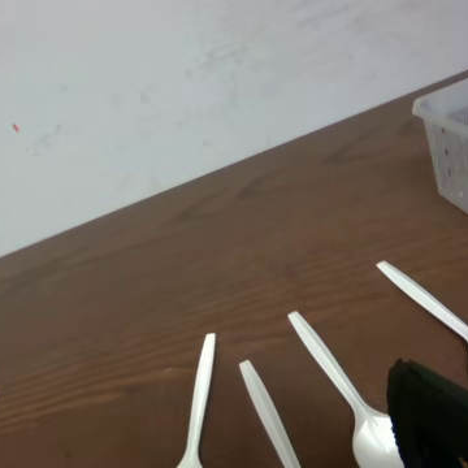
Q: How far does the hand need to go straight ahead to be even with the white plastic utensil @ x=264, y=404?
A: 12.7 cm along the approach axis.
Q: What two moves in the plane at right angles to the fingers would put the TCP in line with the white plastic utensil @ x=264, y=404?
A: Move 5.2 cm right and 14.8 cm down.
